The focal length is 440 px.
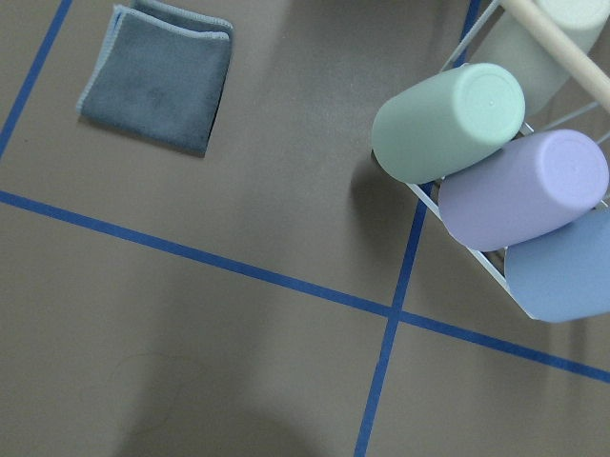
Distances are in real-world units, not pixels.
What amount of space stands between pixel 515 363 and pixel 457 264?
0.105 metres

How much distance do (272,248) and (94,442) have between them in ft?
0.736

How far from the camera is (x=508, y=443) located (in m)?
0.398

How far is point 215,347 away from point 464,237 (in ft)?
0.770

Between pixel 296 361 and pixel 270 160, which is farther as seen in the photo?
pixel 270 160

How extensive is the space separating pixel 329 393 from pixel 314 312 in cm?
7.3

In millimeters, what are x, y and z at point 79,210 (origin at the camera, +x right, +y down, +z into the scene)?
(-210, -15, 407)

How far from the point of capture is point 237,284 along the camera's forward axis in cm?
40.6

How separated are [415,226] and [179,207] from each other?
225 millimetres

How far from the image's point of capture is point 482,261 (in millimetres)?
417

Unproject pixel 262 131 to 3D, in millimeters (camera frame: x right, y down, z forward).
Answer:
(-43, -93, 431)

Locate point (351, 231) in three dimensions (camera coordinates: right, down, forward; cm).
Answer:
(4.3, 0.4, 42.0)

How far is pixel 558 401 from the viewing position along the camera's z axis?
1.334 feet

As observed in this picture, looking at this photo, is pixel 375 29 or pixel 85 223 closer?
pixel 85 223

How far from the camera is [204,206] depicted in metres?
0.415

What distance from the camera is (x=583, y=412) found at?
0.406 m

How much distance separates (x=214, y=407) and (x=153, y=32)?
357 mm

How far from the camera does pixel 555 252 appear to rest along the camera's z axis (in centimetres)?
31.4

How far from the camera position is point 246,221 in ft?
1.364

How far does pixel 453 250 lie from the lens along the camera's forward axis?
1.391 feet

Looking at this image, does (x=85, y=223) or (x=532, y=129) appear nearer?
(x=85, y=223)
